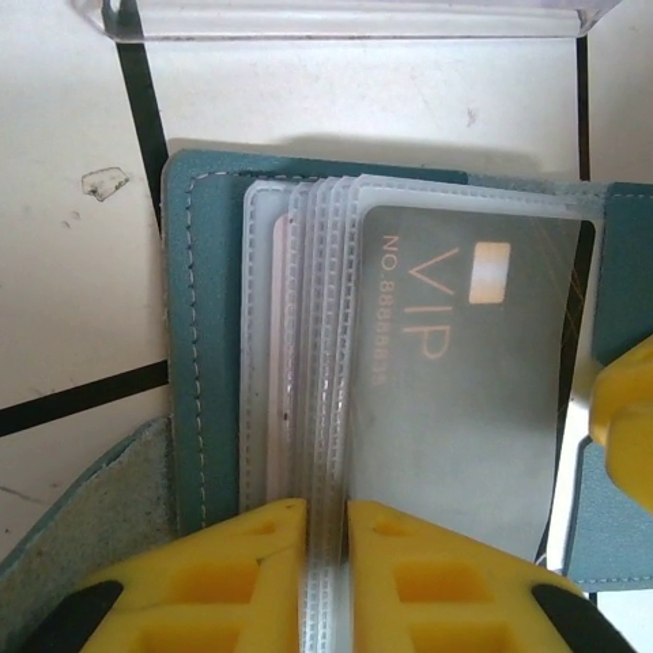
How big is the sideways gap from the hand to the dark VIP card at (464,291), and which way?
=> right: 0.024 metres
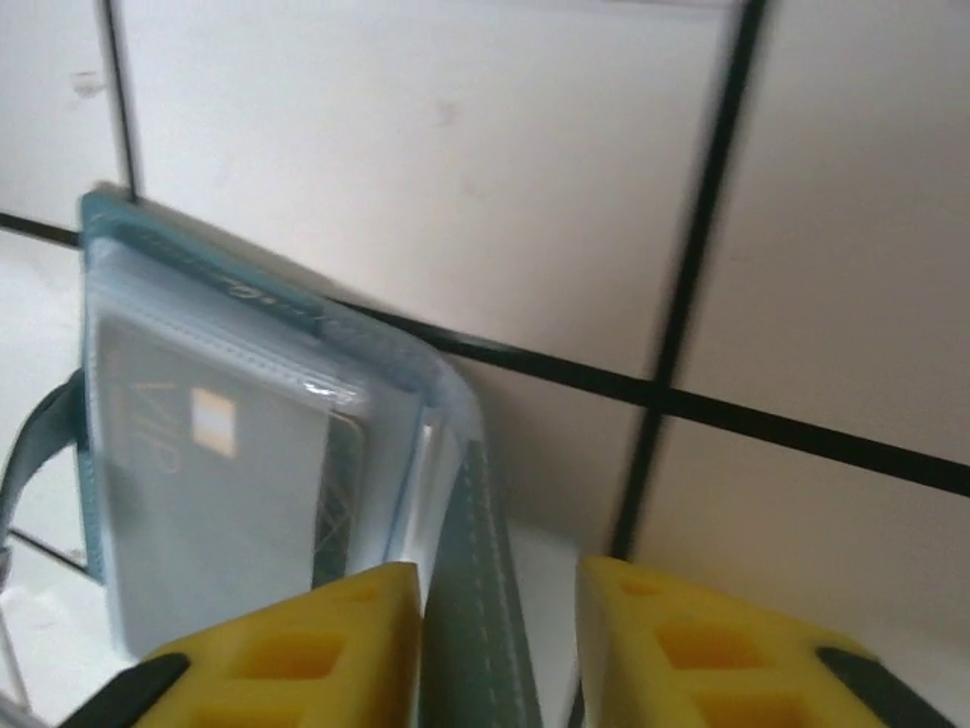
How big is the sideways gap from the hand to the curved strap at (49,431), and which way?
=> left: 0.102 metres
